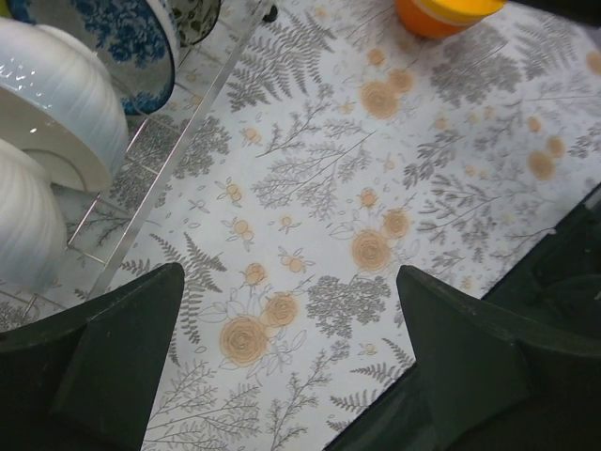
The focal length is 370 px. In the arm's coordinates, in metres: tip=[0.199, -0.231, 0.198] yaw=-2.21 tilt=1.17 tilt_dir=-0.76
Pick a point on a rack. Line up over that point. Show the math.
Rack: pixel (105, 221)
Where the gripper would land: (237, 305)
Offset right in the picture ≈ -0.113 m
Offset up in the picture ≈ 0.067 m
Picture right, in the arm's axes = (cos(yaw), sin(yaw)) = (cos(-2.21), sin(-2.21)) = (-0.597, -0.803)
Picture up, in the arm's axes = (-sin(yaw), cos(yaw)) = (0.803, -0.597)
Move = offset right · picture right + offset up · picture up = -0.113 · (-0.597, -0.803) + 0.067 · (0.803, -0.597) = (0.121, 0.051) m
Goal = tip + move = (0.199, -0.231) + (0.121, 0.051) = (0.320, -0.180) m
Distance to move = √(0.121² + 0.051²) = 0.131 m
Lined up already (within 0.02 m)? 0.131 ≥ 0.02, so no
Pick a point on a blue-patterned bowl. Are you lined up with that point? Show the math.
Blue-patterned bowl: pixel (132, 33)
Where the gripper would land: (237, 305)
Offset right in the picture ≈ -0.097 m
Offset up in the picture ≈ 0.198 m
Picture right, in the arm's axes = (cos(yaw), sin(yaw)) = (cos(-2.21), sin(-2.21)) = (-0.597, -0.803)
Picture up, in the arm's axes = (-sin(yaw), cos(yaw)) = (0.803, -0.597)
Move = offset right · picture right + offset up · picture up = -0.097 · (-0.597, -0.803) + 0.198 · (0.803, -0.597) = (0.217, -0.040) m
Goal = tip + move = (0.199, -0.231) + (0.217, -0.040) = (0.416, -0.271) m
Distance to move = √(0.217² + (-0.040)²) = 0.221 m
Lined up (within 0.02 m)? 0.221 ≥ 0.02, so no
